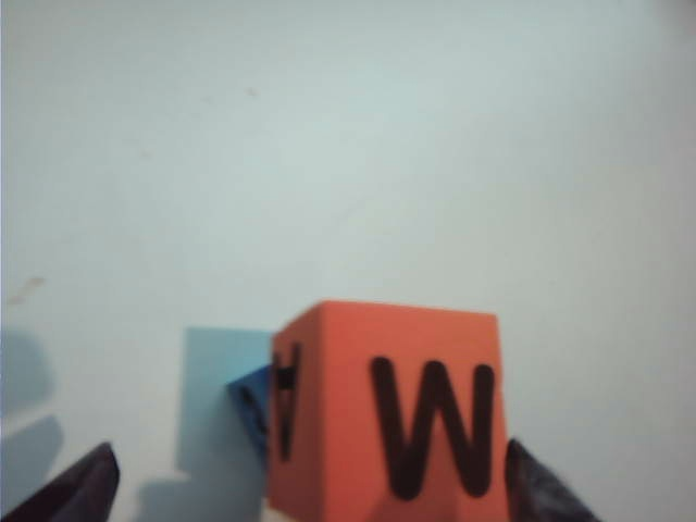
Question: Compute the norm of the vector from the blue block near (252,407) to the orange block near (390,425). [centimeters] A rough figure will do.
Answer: 8cm

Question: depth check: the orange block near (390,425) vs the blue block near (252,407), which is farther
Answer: the blue block

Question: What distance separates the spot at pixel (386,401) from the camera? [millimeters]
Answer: 113mm

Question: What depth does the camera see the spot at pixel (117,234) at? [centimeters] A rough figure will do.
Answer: 19cm

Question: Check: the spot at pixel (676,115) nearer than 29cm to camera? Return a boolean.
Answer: false

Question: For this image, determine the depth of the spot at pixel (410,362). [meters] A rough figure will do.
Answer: 0.12m

